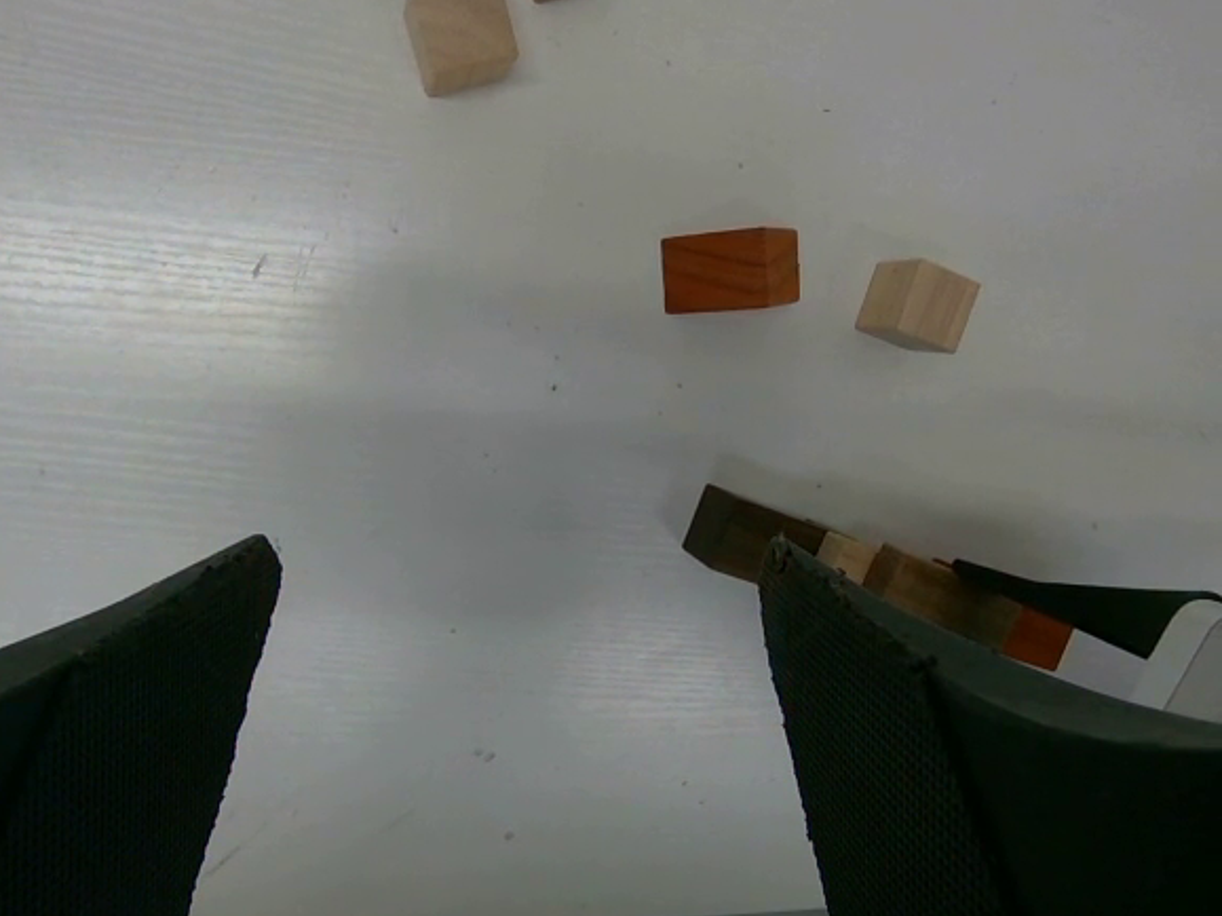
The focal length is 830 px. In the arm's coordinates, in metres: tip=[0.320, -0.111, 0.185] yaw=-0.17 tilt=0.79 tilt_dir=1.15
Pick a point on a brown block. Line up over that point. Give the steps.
Brown block: at (459, 26)
Going straight down, the gripper lands at: (420, 445)
Offset right in the picture ≈ 0.010 m
Offset up in the picture ≈ 0.141 m
Picture right, in the arm's axes = (cos(yaw), sin(yaw)) = (cos(-0.17), sin(-0.17)) = (0.986, -0.169)
Picture up, in the arm's axes = (-sin(yaw), cos(yaw)) = (0.169, 0.986)
Move = offset right × picture right + offset up × picture up = 0.010 × (0.986, -0.169) + 0.141 × (0.169, 0.986) = (0.034, 0.137) m
Target = tip + move = (0.320, -0.111) + (0.034, 0.137) = (0.354, 0.026) m
Distance to move = √(0.034² + 0.137²) = 0.141 m
Lined up before moving (within 0.02 m)? 0.141 ≥ 0.02, so no
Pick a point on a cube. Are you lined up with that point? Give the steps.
Cube: at (718, 271)
Going straight down, the gripper lands at: (420, 445)
Offset right in the picture ≈ 0.111 m
Offset up in the picture ≈ 0.067 m
Picture right, in the arm's axes = (cos(yaw), sin(yaw)) = (cos(-0.17), sin(-0.17)) = (0.986, -0.169)
Picture up, in the arm's axes = (-sin(yaw), cos(yaw)) = (0.169, 0.986)
Move = offset right × picture right + offset up × picture up = 0.111 × (0.986, -0.169) + 0.067 × (0.169, 0.986) = (0.121, 0.047) m
Target = tip + move = (0.320, -0.111) + (0.121, 0.047) = (0.441, -0.064) m
Distance to move = √(0.121² + 0.047²) = 0.130 m
Lined up (within 0.02 m)? 0.130 ≥ 0.02, so no
